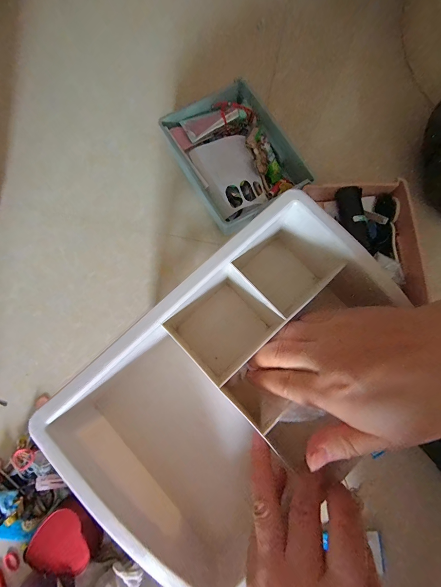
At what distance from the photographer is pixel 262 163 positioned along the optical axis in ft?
1.73

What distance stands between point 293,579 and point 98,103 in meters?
0.82

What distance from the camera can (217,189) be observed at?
511 mm

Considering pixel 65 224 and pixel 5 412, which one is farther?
pixel 65 224

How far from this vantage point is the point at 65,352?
0.51 metres

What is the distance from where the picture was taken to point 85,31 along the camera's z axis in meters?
0.72

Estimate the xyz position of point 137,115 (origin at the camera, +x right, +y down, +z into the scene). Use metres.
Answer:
(-0.180, -0.385, 0.610)

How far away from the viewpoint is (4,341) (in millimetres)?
515

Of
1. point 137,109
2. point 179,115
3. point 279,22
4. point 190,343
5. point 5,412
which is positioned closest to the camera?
point 190,343

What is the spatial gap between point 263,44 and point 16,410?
1.11 m

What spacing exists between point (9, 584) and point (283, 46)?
4.349 ft

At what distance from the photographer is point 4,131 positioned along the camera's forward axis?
2.000 feet

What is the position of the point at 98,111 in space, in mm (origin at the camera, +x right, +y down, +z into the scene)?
(-268, -399, 618)

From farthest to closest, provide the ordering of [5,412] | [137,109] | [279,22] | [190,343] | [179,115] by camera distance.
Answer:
[279,22], [137,109], [179,115], [5,412], [190,343]

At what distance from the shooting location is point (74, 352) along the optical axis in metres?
0.51

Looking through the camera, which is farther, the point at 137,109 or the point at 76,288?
the point at 137,109

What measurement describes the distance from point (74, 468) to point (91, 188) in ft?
1.74

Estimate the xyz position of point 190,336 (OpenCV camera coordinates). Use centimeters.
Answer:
(-3.0, 4.3, 28.2)

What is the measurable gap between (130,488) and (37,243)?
509 mm

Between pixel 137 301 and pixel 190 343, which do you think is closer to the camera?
pixel 190 343

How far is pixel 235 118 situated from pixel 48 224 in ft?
1.40

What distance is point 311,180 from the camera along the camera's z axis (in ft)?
1.66

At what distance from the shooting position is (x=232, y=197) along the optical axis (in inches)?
20.87
